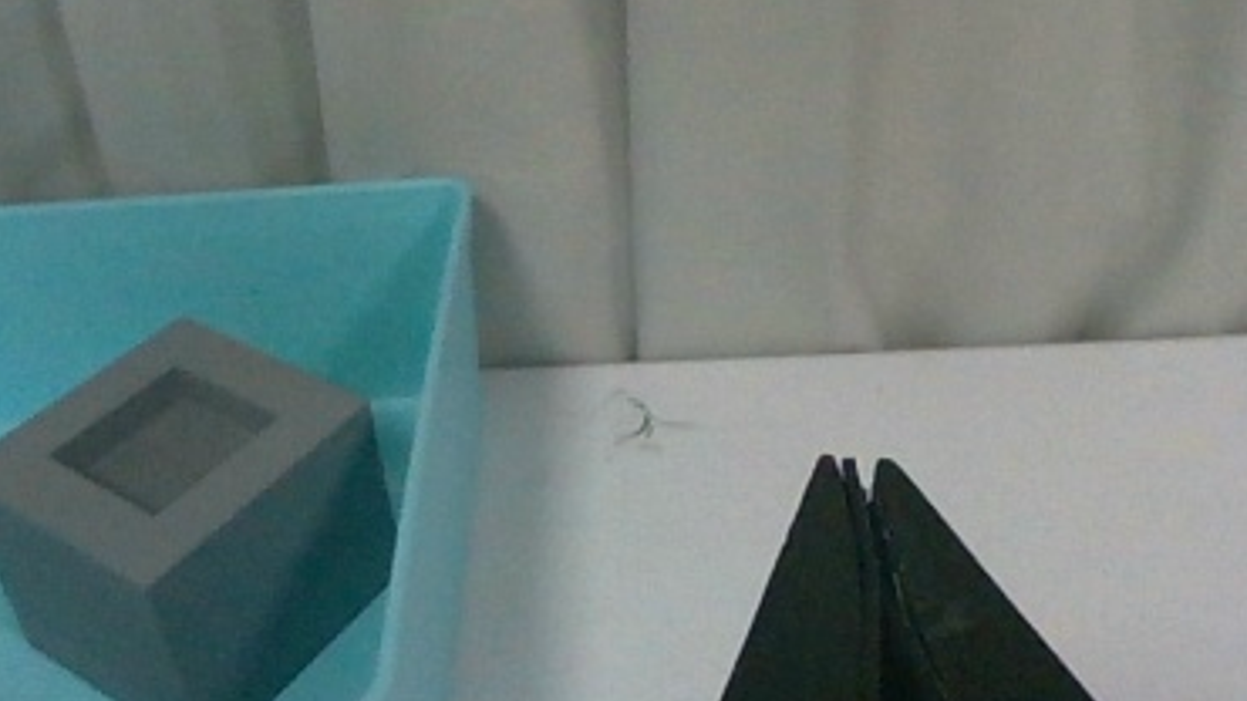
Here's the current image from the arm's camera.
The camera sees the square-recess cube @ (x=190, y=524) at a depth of 387 millimetres.
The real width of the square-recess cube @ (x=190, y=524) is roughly 138 millimetres.
